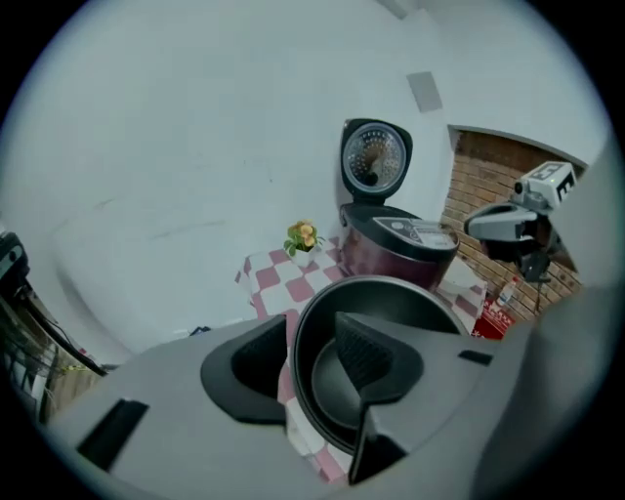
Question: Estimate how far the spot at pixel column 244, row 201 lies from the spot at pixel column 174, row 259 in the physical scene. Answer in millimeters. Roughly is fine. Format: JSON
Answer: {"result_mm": 311}

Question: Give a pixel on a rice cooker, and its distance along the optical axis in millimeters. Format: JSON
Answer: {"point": [391, 250], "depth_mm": 241}

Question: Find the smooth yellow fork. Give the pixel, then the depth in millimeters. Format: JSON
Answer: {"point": null, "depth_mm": null}

